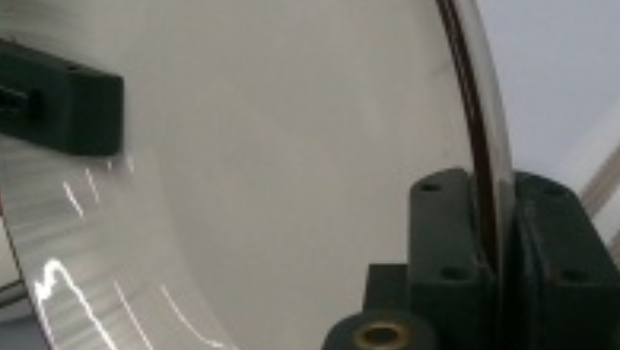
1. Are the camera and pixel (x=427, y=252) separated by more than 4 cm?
Yes
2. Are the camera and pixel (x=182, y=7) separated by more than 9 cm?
Yes
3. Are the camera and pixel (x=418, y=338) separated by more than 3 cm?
Yes
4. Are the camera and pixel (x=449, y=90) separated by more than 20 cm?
No
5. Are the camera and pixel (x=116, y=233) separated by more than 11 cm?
Yes
